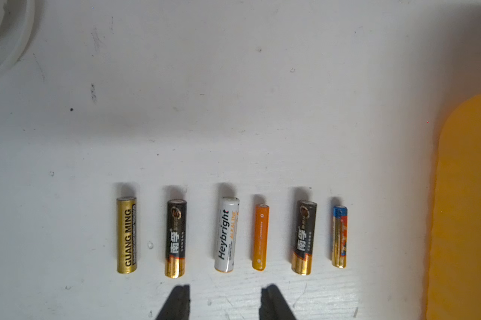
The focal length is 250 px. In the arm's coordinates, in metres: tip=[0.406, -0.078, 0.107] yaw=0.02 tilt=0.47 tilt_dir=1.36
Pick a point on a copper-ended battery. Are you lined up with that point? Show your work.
Copper-ended battery: pixel (176, 204)
Spot straight below the gripper: (213, 224)
Error right in the picture: about -0.027 m
Error up in the picture: about 0.017 m
Picture right, in the arm's axes = (cos(yaw), sin(yaw)) = (cos(0.02), sin(0.02)) = (1.000, 0.020)
Picture up, in the arm's axes = (-sin(yaw), cos(yaw)) = (-0.020, 1.000)
Move = error right * picture right + error up * picture up = -0.027 * (1.000, 0.020) + 0.017 * (-0.020, 1.000) = (-0.027, 0.016) m
Goal = tip + move = (0.406, -0.078) + (-0.027, 0.016) = (0.379, -0.062) m
Distance to move = sqrt((-0.027)^2 + 0.016^2) = 0.031 m
Lined up (within 0.02 m)? 0.031 >= 0.02, so no
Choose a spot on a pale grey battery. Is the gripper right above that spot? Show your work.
Pale grey battery: pixel (229, 203)
Spot straight below the gripper: (213, 224)
Error right in the picture: about 0.009 m
Error up in the picture: about 0.017 m
Picture right, in the arm's axes = (cos(yaw), sin(yaw)) = (cos(0.02), sin(0.02)) = (1.000, 0.020)
Picture up, in the arm's axes = (-sin(yaw), cos(yaw)) = (-0.020, 1.000)
Move = error right * picture right + error up * picture up = 0.009 * (1.000, 0.020) + 0.017 * (-0.020, 1.000) = (0.009, 0.017) m
Goal = tip + move = (0.406, -0.078) + (0.009, 0.017) = (0.415, -0.061) m
Distance to move = sqrt(0.009^2 + 0.017^2) = 0.019 m
Lined up (within 0.02 m)? 0.019 < 0.02, so yes
